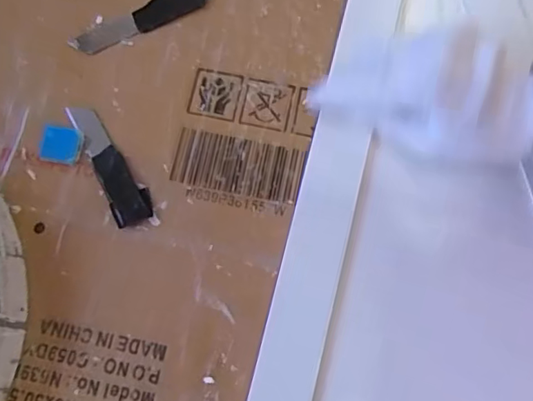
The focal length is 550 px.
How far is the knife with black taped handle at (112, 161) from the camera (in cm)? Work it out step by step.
Opposite edges: (84, 108), (136, 224)
Physical size ≈ 9.2 cm
Size in the image = √((136 − 84)² + (224 − 108)²) = 127 px
Distance = focal length × physical size / size in the image = 550 × 9.2 / 127 = 39.8 cm
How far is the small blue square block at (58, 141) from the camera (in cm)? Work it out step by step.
Opposite edges: (40, 140), (81, 148)
Physical size ≈ 3.1 cm
Size in the image = √((81 − 40)² + (148 − 140)²) = 42 px
Distance = focal length × physical size / size in the image = 550 × 3.1 / 42 = 40.6 cm
